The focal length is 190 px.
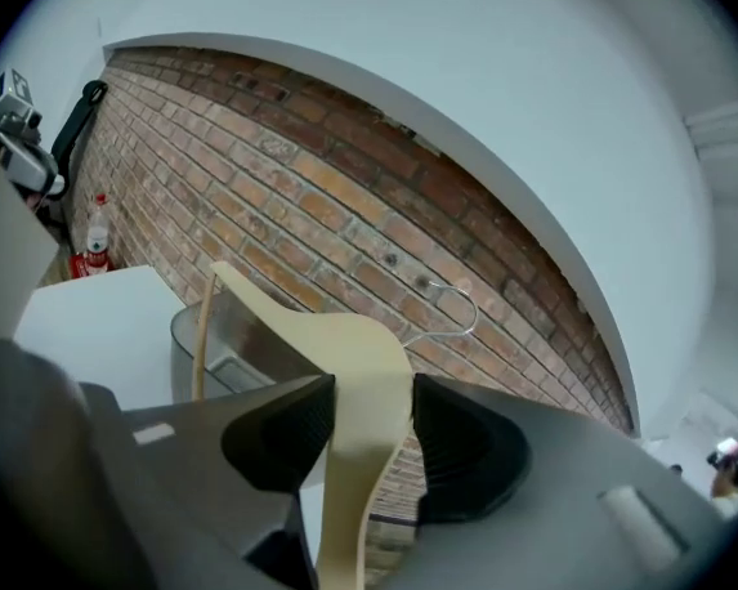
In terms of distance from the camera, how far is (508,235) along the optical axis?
364mm

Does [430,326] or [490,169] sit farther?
[430,326]

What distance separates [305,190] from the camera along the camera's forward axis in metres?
0.371

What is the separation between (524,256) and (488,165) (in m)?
0.249

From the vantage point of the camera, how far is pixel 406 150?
335 millimetres

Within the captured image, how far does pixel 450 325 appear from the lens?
0.430 m

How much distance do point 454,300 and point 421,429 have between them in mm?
370

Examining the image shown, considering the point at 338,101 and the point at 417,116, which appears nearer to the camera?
the point at 417,116

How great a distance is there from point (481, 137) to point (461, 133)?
0.029m

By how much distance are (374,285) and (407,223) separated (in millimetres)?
149

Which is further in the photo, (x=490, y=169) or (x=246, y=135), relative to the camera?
(x=246, y=135)

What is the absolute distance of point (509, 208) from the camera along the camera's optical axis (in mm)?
305

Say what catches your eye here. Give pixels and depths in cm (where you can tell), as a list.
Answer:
- brick wall (358,201): 37.2 cm
- pale wooden clothes hanger (358,348)
- wire hook (475,318)

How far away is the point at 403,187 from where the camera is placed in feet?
1.173

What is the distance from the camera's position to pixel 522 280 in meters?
0.388

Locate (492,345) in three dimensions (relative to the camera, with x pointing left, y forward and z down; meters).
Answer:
(-0.313, 0.438, 0.134)

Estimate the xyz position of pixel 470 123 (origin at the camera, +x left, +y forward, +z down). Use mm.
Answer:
(-145, 198, -246)

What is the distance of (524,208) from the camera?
0.265m
